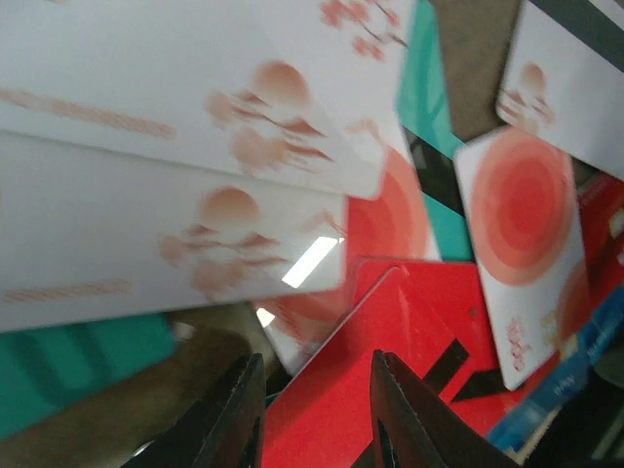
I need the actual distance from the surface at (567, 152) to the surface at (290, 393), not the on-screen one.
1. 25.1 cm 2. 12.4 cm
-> 2.
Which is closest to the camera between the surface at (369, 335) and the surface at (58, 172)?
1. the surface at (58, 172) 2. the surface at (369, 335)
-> 1.
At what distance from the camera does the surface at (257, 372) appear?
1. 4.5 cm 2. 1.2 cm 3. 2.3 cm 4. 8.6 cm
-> 4.
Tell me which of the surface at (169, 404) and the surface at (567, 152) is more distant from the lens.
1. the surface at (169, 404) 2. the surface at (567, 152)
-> 2.
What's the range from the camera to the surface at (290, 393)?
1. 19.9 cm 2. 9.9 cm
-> 2.
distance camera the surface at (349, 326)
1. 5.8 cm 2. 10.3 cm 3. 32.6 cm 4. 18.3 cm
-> 2.
